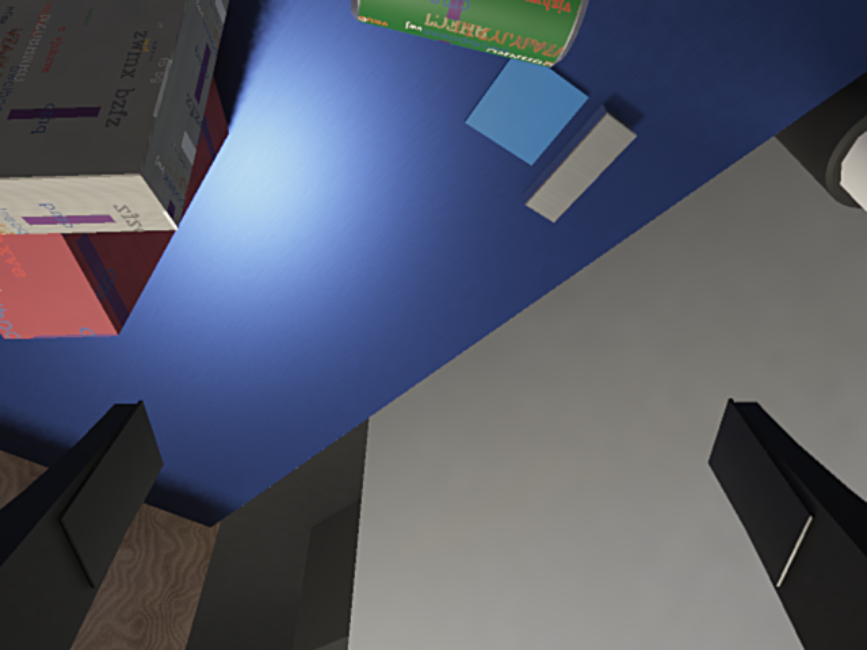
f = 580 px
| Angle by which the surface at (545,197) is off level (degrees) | 1 deg |
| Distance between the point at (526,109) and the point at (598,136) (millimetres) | 53 mm |
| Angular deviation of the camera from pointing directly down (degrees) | 44 deg |
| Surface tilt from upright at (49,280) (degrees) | 90 deg |
